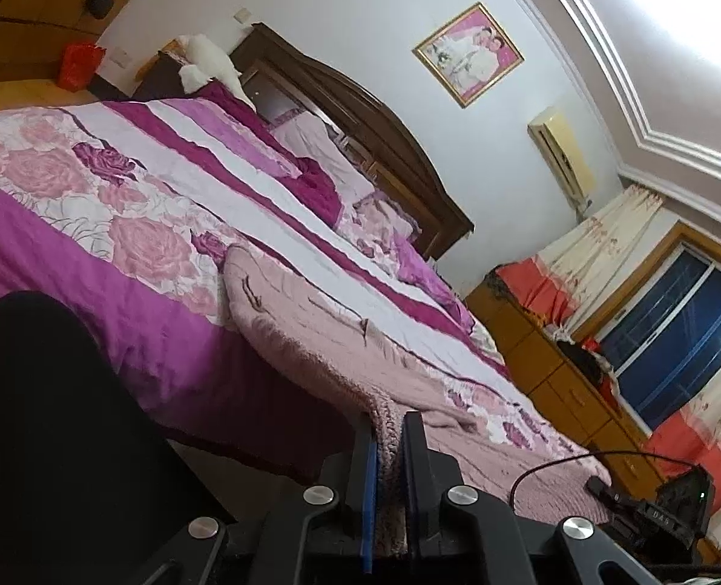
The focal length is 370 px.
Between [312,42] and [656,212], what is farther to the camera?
[656,212]

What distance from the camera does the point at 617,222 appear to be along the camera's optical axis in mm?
2522

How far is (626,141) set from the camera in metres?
2.308

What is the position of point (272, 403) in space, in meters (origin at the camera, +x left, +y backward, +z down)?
(0.090, -0.358, 0.111)

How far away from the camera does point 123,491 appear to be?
0.153 m

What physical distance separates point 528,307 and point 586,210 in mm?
1134

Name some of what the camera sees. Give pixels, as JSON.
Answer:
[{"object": "pink knit cardigan", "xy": [323, 339]}, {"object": "floral bedspread", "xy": [57, 187]}]

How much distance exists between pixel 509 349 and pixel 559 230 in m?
1.284

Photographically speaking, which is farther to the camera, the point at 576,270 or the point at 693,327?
the point at 576,270

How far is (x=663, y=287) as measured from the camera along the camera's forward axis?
7.090ft

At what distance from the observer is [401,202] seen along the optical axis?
7.906 ft

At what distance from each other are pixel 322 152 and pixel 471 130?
42.09 inches

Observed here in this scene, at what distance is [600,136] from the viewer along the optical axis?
247.1 cm

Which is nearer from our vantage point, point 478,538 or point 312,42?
point 478,538

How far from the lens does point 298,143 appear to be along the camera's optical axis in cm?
195.8

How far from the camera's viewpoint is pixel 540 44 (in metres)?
2.049

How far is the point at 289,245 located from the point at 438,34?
6.905 feet

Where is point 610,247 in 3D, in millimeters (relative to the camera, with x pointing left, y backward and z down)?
(-1979, -2476, -412)
